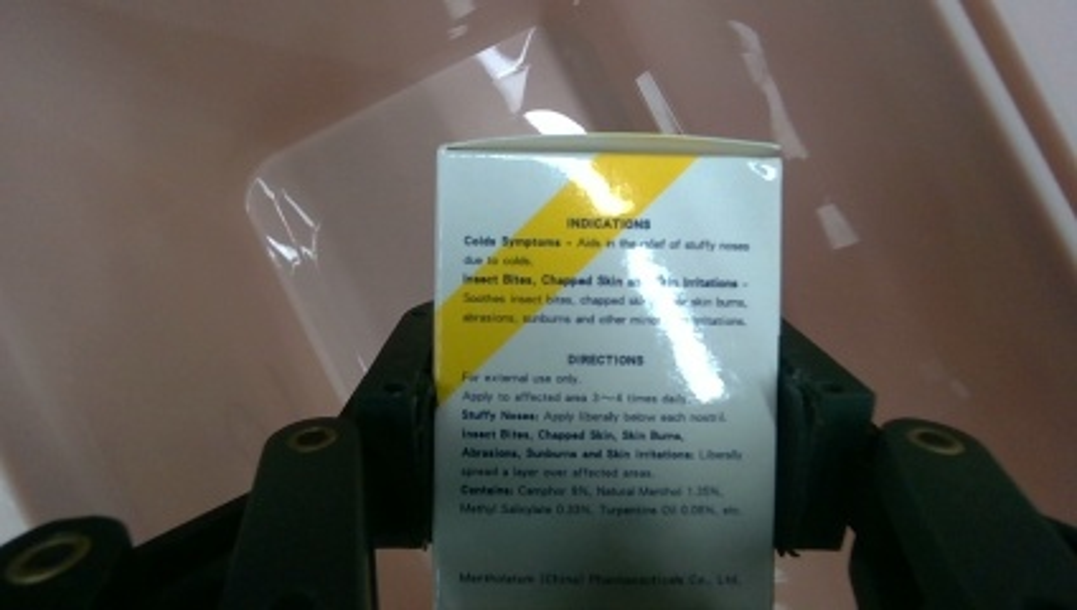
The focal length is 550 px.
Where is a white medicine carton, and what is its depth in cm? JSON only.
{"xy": [610, 232], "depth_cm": 7.6}
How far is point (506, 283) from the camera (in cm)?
7.6
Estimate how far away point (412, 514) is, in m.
0.073
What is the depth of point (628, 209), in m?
0.076
